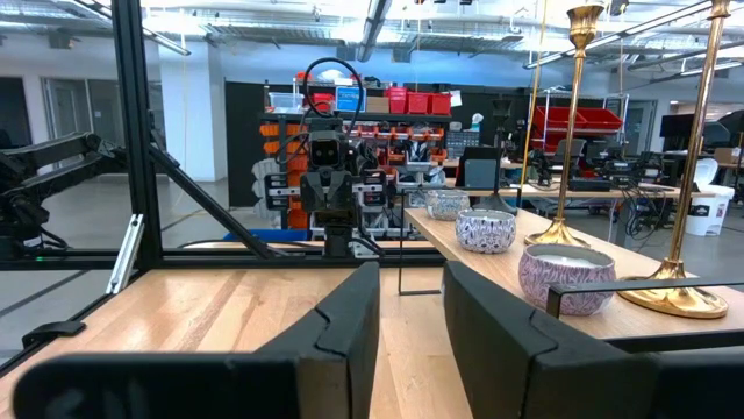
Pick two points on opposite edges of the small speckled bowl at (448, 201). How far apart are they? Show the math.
True size: about 5.9 cm
Endpoints: (426, 205), (469, 205)
Apparent size = 469 - 426 = 43 px
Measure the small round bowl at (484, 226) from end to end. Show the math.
True size: about 5.9 cm
Endpoints: (456, 231), (515, 231)
Apparent size = 515 - 456 = 59 px
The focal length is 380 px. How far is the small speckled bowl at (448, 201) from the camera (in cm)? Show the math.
Depth = focal length * true size / apparent size = 380 * 5.9 / 43 = 52.1 cm
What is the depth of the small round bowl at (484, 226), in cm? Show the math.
Depth = focal length * true size / apparent size = 380 * 5.9 / 59 = 38.0 cm
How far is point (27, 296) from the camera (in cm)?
61.2
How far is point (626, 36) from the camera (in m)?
4.353
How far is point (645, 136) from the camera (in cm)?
485.7
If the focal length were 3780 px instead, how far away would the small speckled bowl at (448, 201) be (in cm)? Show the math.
Depth = focal length * true size / apparent size = 3780 * 5.9 / 43 = 518.7 cm
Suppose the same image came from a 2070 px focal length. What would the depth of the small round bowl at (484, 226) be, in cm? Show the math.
Depth = focal length * true size / apparent size = 2070 * 5.9 / 59 = 207.0 cm
